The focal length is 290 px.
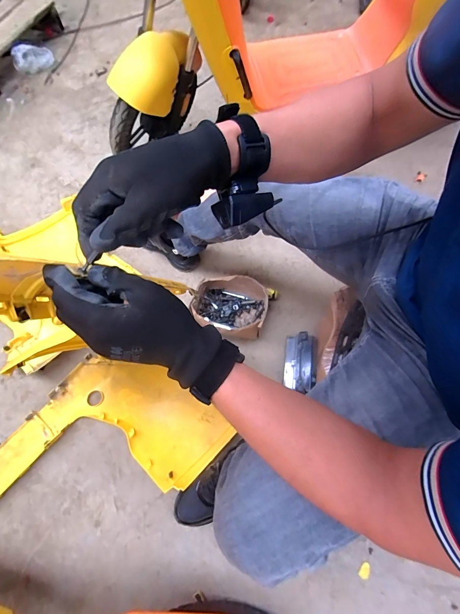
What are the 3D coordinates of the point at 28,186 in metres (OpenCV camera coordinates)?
(-0.786, -0.472, 1.135)

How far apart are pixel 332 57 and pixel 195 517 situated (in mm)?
1363

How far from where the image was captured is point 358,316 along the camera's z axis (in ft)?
2.172

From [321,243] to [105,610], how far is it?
87.0 cm

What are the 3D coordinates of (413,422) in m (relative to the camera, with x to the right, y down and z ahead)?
(0.206, 0.129, 0.326)

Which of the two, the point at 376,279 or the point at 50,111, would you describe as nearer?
the point at 376,279

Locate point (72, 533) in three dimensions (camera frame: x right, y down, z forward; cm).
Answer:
(-36.6, 52.4, 67.3)

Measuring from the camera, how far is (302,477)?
240 mm

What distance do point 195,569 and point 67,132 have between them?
5.157ft

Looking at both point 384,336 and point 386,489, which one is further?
point 384,336

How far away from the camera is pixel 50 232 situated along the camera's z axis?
3.145ft

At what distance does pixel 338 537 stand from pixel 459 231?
0.971 feet

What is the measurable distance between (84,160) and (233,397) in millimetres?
1250

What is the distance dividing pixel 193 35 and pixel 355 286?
2.503 feet

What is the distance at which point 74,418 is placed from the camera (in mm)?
760

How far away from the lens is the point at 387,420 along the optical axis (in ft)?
1.065

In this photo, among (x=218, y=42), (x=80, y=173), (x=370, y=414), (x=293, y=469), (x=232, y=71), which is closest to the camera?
(x=293, y=469)

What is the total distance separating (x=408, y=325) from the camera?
39.6 cm

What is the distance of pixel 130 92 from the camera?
781mm

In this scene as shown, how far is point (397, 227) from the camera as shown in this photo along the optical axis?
463 mm

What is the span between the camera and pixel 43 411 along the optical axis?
76.9 cm

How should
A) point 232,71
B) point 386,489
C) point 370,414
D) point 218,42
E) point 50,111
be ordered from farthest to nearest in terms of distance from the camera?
point 50,111
point 232,71
point 218,42
point 370,414
point 386,489

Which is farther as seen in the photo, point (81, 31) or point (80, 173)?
point (81, 31)
